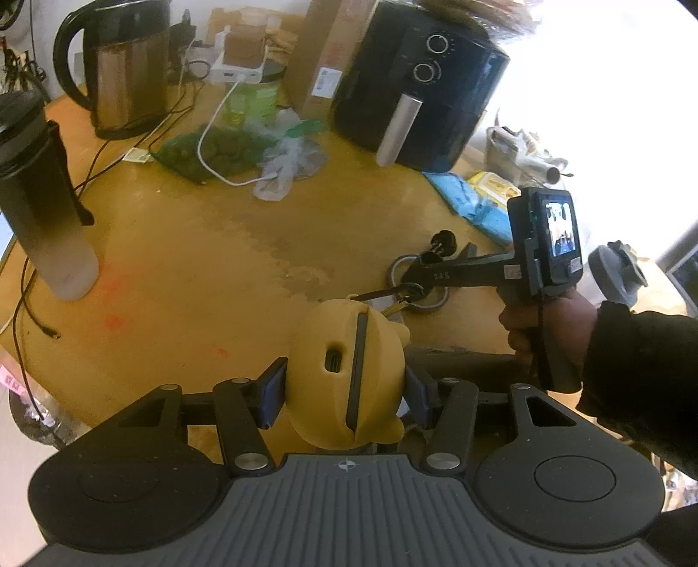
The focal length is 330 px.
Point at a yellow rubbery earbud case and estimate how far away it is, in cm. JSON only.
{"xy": [349, 371], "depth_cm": 11.5}
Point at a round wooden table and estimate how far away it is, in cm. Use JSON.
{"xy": [196, 271], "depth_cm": 33.7}
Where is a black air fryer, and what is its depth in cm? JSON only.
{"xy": [419, 83], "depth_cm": 42.3}
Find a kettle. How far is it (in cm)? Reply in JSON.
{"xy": [127, 66], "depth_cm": 33.0}
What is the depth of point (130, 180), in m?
0.375
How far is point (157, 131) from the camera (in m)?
0.445
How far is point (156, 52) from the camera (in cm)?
35.8
